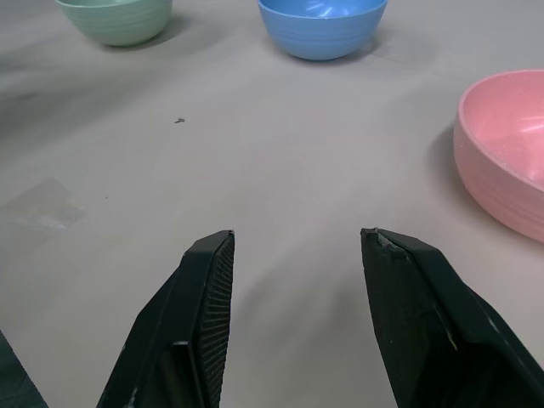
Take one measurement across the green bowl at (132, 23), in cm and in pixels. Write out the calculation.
Real size ≈ 10.3 cm
Opposite edges: (72, 23), (167, 23)
Size in the image = 167 − 72 = 95 px
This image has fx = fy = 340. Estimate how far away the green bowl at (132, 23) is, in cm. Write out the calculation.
Depth = focal length × real size / size in the image = 340 × 10.3 / 95 = 36.9 cm
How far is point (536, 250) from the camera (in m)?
0.19
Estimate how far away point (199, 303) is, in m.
0.06
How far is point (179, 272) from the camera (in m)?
0.07
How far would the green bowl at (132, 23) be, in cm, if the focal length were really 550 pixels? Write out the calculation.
Depth = focal length × real size / size in the image = 550 × 10.3 / 95 = 59.6 cm
